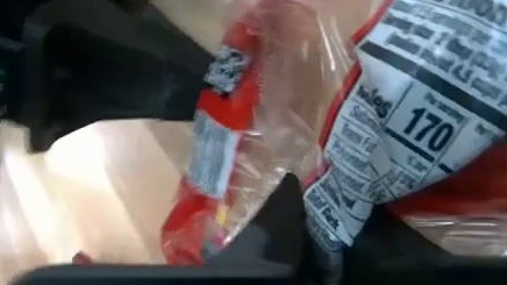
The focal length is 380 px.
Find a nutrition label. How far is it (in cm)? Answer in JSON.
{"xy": [472, 48], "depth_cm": 8.4}
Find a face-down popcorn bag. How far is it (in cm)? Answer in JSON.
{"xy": [428, 20], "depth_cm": 9.1}
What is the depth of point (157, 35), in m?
0.137
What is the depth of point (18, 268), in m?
0.281
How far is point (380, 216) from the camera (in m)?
0.076
